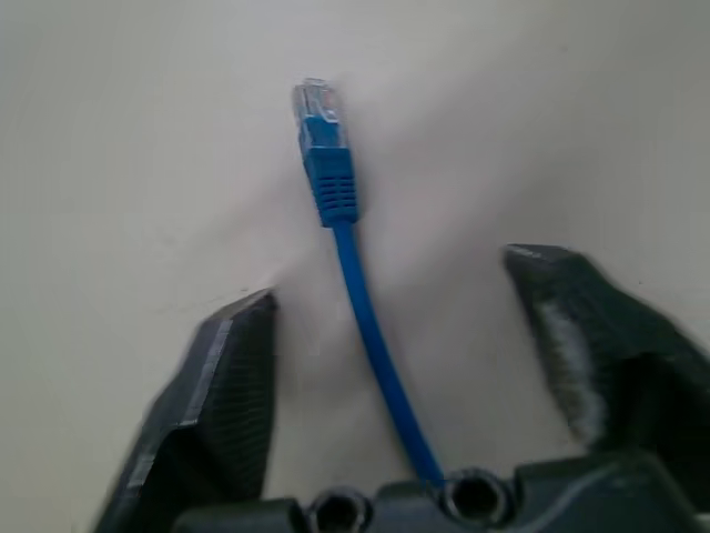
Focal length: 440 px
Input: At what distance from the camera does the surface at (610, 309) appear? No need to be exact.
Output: Roughly 0.07 m
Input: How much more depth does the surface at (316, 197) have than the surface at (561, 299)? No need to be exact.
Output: Roughly 0.04 m
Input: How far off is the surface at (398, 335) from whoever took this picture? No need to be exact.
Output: Roughly 0.10 m
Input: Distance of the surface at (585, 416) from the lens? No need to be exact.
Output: Roughly 0.07 m
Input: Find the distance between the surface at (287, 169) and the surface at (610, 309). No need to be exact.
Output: Roughly 0.08 m
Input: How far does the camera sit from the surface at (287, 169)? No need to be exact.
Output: Roughly 0.12 m
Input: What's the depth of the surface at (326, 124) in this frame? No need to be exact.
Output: Roughly 0.12 m
